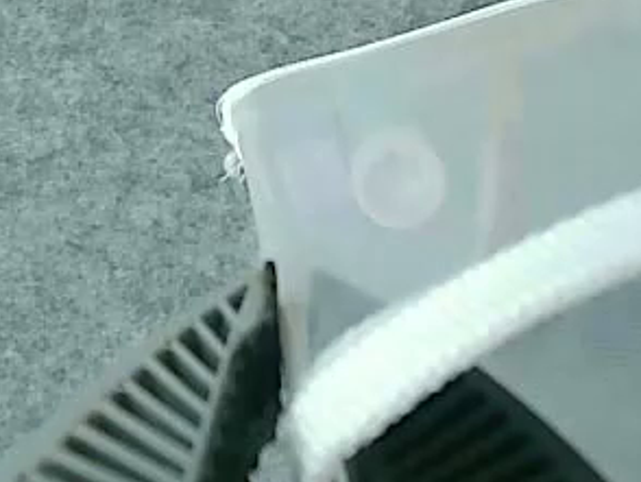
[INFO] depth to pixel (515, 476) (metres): 0.09
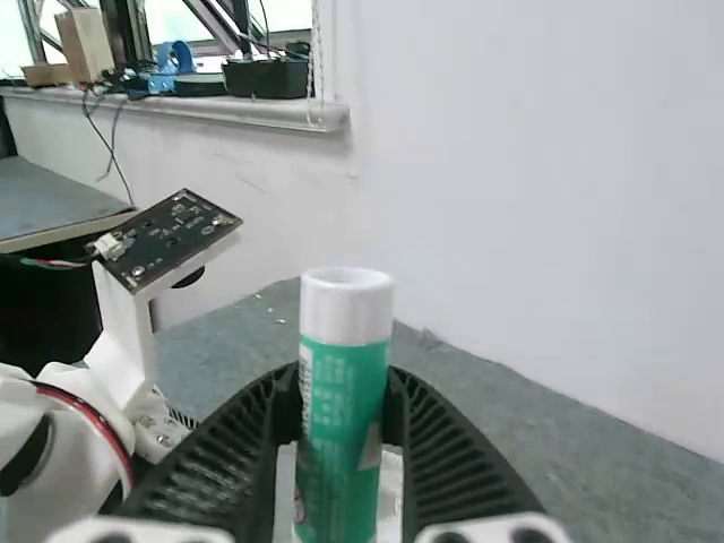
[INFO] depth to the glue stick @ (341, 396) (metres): 0.11
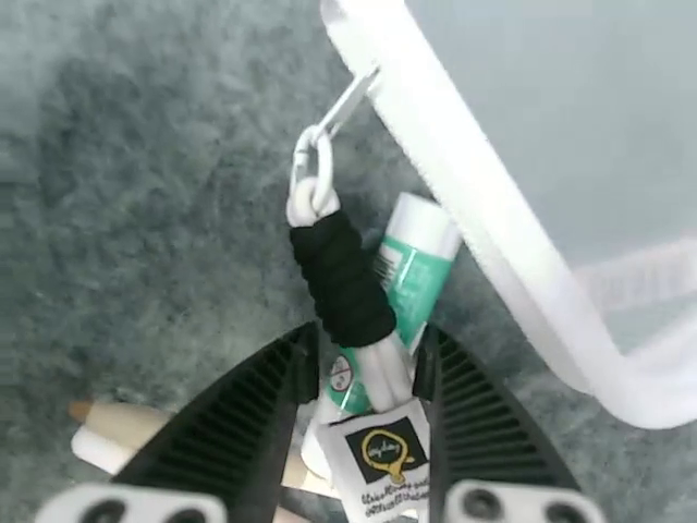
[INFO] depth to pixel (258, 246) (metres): 0.14
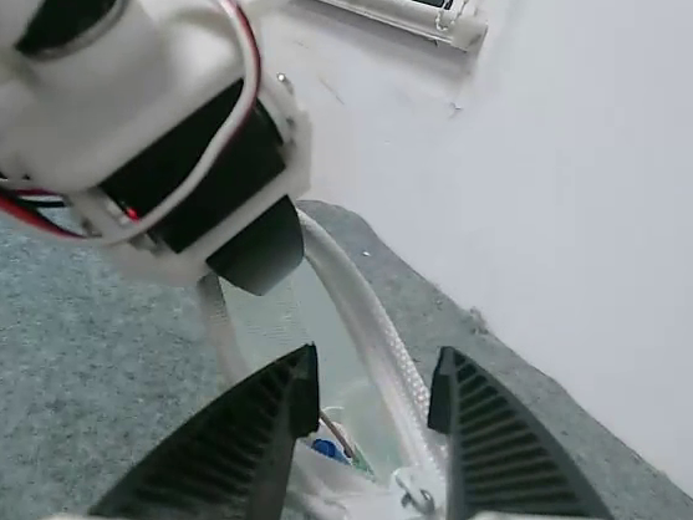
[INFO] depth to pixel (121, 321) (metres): 0.36
